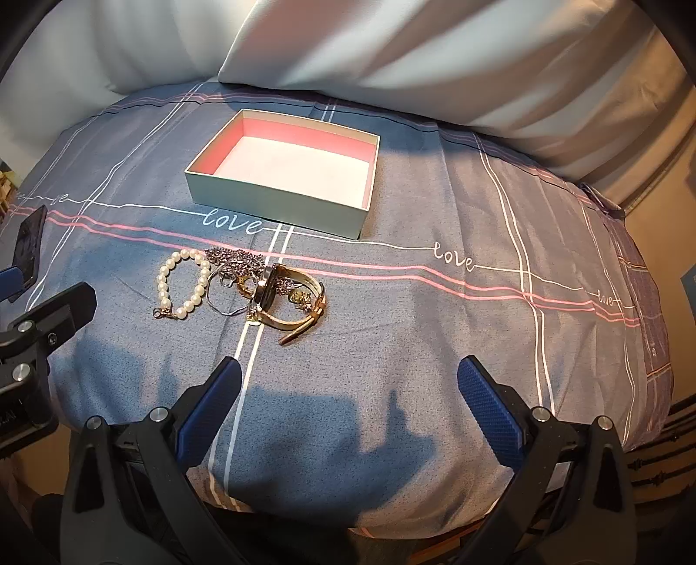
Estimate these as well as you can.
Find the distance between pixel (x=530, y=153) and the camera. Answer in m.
0.474
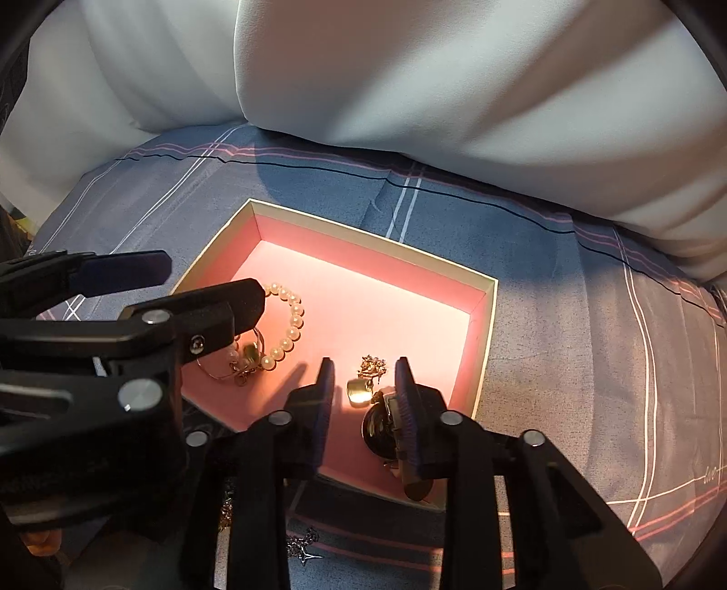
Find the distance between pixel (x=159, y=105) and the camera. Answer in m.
0.313
